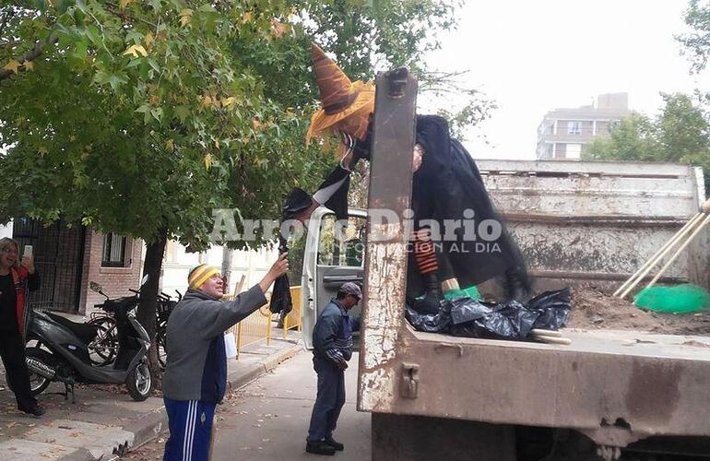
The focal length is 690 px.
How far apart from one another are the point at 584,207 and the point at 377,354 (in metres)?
3.45

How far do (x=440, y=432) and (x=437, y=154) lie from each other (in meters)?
1.33

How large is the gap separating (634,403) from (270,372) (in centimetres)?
908

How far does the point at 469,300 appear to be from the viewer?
11.2 feet

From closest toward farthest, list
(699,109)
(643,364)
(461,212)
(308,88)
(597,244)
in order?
(643,364) → (461,212) → (597,244) → (308,88) → (699,109)

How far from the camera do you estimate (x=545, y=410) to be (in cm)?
266

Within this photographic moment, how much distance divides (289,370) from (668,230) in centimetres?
743

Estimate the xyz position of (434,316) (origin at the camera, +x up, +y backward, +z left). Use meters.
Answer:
(-0.40, -3.25, -0.37)

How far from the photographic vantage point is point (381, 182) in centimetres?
285

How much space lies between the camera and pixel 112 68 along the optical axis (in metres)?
4.88

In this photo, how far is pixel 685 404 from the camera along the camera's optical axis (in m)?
2.59

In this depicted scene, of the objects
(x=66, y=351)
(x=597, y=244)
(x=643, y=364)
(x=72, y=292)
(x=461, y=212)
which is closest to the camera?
(x=643, y=364)

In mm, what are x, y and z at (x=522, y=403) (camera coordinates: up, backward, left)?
(-667, -2680, -646)

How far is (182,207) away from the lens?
6.96 meters

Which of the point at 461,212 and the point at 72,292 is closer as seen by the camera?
the point at 461,212

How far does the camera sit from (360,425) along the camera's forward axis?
25.6ft

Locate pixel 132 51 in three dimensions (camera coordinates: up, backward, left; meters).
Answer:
(1.11, -4.30, 1.38)

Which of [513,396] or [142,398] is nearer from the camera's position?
[513,396]

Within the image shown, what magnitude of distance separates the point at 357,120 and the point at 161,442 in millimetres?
4430

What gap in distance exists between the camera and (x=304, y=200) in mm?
4250

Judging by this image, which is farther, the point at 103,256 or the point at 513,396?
the point at 103,256

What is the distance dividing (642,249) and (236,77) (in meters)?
3.58

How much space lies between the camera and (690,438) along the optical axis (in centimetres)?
283
